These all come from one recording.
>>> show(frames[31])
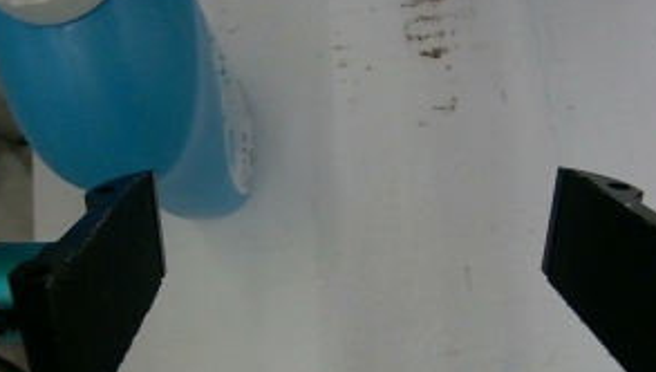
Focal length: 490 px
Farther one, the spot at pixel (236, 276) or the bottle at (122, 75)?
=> the spot at pixel (236, 276)
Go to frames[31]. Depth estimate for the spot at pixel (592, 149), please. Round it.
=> around 29 cm
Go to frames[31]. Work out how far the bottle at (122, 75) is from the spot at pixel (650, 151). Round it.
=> around 29 cm
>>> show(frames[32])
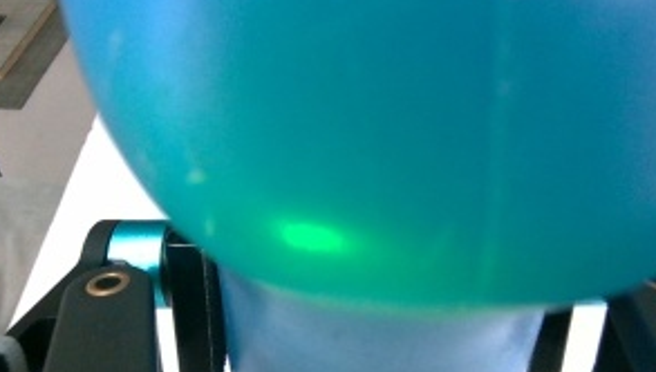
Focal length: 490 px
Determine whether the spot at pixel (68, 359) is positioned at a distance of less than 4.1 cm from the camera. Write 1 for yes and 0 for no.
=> 0
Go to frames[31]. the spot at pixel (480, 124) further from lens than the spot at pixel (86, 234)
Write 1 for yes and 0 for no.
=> 1
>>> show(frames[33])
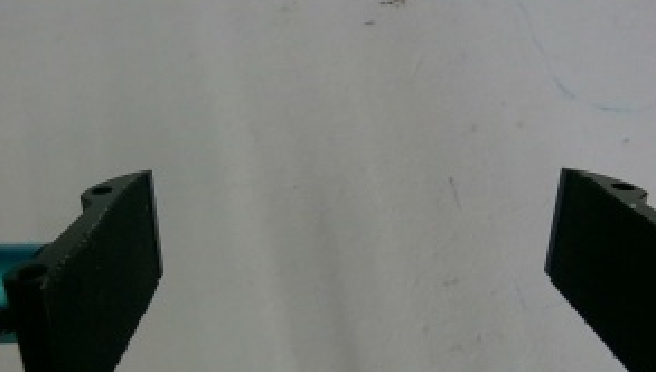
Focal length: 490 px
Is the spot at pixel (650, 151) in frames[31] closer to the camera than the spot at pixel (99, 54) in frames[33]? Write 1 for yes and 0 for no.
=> 0
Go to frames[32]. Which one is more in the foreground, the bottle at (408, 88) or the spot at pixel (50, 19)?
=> the bottle at (408, 88)
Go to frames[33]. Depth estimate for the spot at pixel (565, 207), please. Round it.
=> around 10 cm
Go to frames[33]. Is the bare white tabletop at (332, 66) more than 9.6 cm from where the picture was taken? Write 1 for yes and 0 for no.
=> 1
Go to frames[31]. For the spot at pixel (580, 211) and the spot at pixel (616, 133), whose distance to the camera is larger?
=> the spot at pixel (616, 133)
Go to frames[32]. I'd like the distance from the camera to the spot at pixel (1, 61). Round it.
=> around 135 cm
